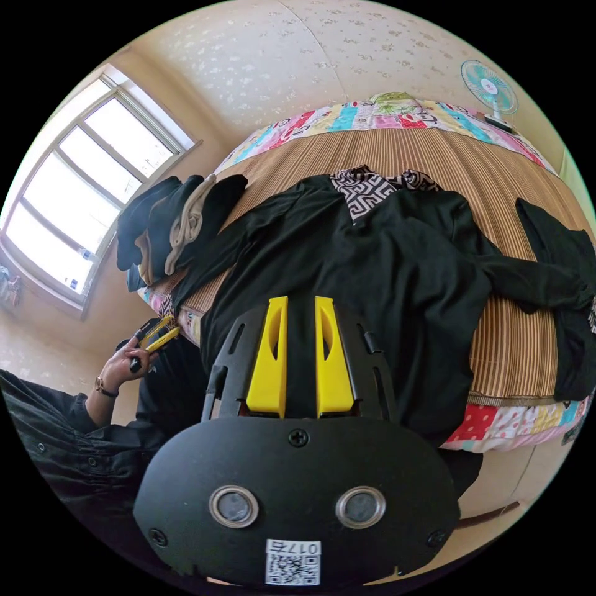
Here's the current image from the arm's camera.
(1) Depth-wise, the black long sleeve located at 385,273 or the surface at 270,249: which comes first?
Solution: the black long sleeve located at 385,273
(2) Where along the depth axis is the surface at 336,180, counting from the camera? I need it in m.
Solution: 0.325 m
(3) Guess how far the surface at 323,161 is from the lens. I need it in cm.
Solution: 40.1 cm
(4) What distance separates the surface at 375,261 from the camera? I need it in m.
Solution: 0.221 m
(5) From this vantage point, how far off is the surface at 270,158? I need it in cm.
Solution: 56.0 cm
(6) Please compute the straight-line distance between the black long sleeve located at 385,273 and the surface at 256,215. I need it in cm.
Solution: 32.3 cm
